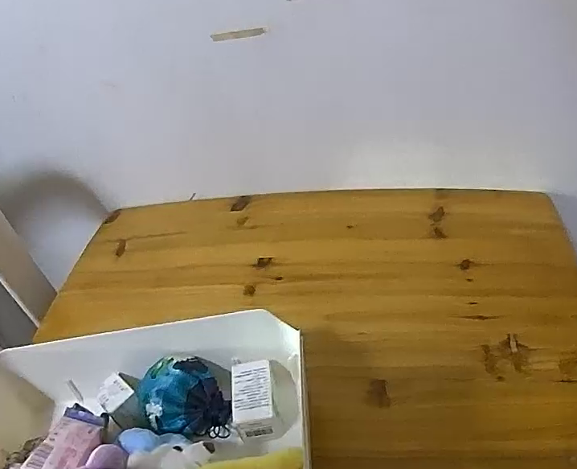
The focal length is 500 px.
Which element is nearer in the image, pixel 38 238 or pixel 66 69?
pixel 66 69

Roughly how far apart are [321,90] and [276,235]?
192 millimetres

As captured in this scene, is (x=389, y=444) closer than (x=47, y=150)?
Yes

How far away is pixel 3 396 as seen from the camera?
0.400 metres

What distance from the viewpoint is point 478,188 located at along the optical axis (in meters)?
0.643

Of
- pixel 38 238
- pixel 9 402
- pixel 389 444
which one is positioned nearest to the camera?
pixel 389 444

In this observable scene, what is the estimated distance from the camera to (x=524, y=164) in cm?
60.6

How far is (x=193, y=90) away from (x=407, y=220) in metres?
0.322

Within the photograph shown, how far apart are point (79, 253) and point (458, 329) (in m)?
0.661

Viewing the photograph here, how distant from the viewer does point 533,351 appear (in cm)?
41.5

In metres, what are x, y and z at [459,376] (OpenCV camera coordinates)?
(0.153, 0.122, 0.409)

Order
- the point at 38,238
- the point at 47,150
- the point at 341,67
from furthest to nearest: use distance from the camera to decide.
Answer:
the point at 38,238
the point at 47,150
the point at 341,67

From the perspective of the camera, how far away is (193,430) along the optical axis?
39.1cm

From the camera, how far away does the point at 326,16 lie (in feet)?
1.788

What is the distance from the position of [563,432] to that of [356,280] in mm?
268

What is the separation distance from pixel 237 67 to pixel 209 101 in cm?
6.3

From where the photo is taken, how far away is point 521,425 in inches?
14.03

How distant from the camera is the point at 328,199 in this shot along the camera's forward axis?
26.41 inches

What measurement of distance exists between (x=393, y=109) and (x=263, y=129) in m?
0.169

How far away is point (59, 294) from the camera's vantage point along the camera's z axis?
1.989ft

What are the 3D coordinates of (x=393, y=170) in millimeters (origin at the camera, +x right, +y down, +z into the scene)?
(138, -88, 652)

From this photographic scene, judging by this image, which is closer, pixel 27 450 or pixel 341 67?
pixel 27 450

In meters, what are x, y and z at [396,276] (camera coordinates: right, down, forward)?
(0.116, 0.043, 0.525)
